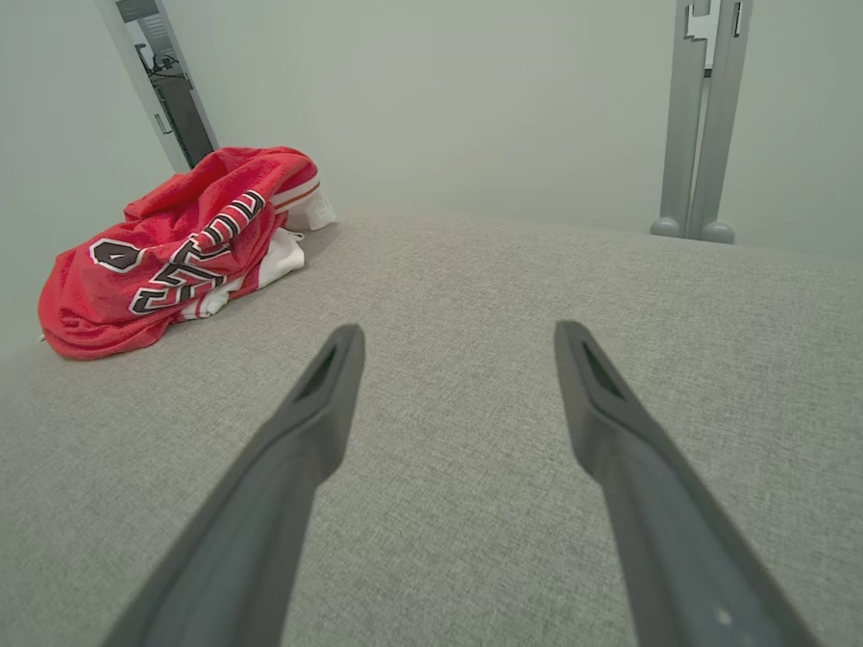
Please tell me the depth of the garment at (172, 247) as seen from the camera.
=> 34.3 cm
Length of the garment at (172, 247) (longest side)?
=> 25.1 cm
